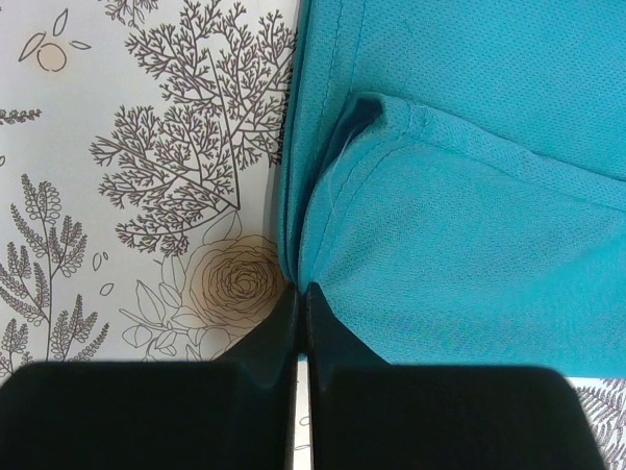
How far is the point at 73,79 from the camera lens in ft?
0.378

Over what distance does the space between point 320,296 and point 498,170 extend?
8.1cm

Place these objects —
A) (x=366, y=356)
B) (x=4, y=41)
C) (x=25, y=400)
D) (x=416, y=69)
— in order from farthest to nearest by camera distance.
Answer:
(x=416, y=69) > (x=4, y=41) > (x=366, y=356) > (x=25, y=400)

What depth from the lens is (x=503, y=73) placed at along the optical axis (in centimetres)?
14.2

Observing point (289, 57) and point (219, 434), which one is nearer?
point (219, 434)

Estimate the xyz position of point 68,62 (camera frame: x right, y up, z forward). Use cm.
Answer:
(-6.9, 4.9, 11.4)

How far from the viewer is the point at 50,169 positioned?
0.121m

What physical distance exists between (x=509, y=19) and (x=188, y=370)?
6.04 inches

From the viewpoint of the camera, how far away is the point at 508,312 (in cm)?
17.2

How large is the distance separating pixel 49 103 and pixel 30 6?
0.025 metres

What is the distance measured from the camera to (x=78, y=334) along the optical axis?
13.8cm

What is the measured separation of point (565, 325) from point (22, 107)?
0.219 metres

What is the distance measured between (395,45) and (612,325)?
0.161 meters

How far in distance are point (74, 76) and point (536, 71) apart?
0.151 metres

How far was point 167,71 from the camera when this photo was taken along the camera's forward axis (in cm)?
12.0

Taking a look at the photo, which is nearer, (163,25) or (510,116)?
(163,25)

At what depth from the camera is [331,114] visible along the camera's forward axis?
133 mm

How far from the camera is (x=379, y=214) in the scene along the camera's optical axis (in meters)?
0.145

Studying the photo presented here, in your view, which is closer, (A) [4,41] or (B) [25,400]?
(B) [25,400]

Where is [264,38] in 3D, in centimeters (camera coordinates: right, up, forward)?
(-1.5, 6.0, 12.4)

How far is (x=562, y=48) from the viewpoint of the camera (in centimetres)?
14.4

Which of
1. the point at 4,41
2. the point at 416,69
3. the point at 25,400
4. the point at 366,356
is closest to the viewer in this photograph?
the point at 25,400

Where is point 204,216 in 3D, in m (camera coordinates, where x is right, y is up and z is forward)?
(-0.036, 0.006, 0.136)
